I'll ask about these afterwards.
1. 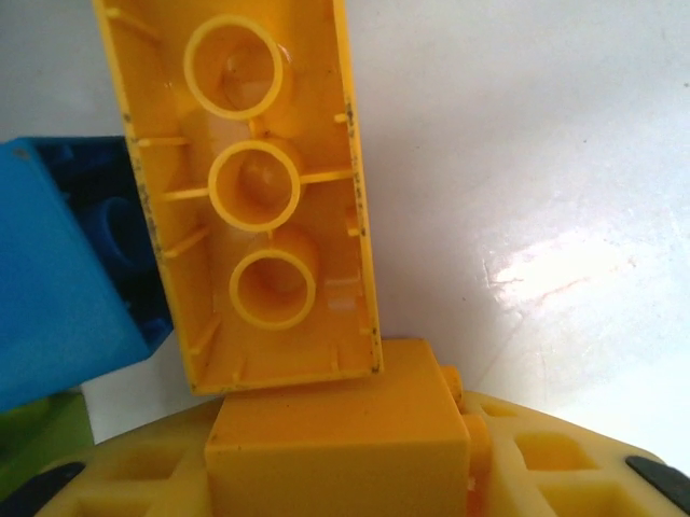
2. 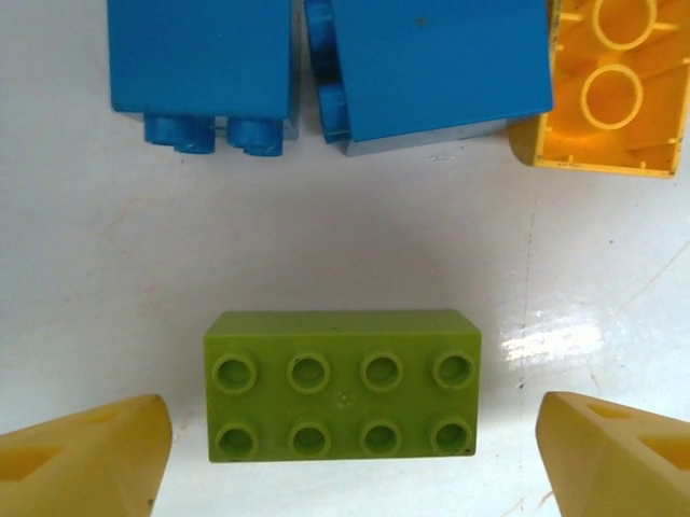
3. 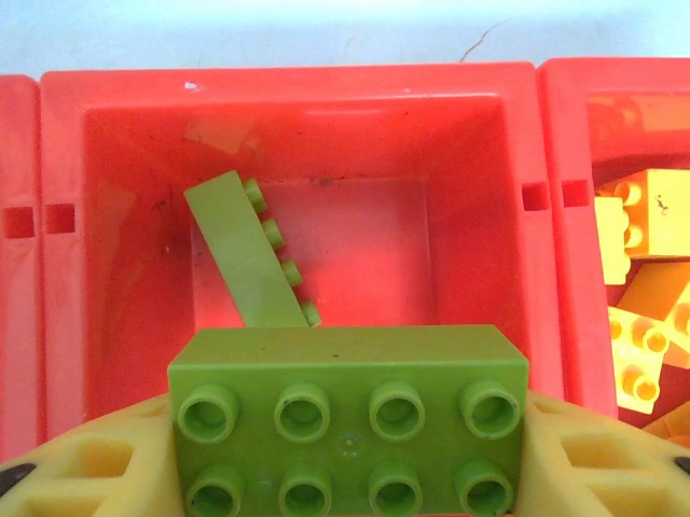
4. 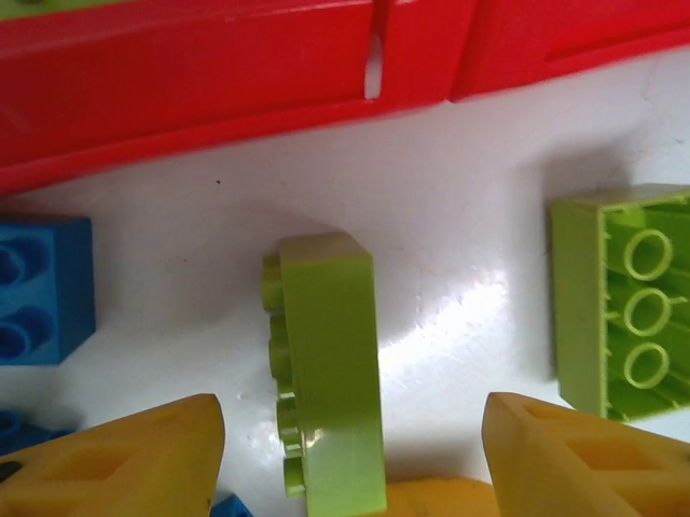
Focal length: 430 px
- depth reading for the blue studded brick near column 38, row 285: 90 mm
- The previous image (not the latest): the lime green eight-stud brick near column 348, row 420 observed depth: 67 mm
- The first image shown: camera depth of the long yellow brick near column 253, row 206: 69 mm
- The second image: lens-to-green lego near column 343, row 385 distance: 95 mm
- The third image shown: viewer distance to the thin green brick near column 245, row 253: 143 mm
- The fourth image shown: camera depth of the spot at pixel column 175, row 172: 107 mm
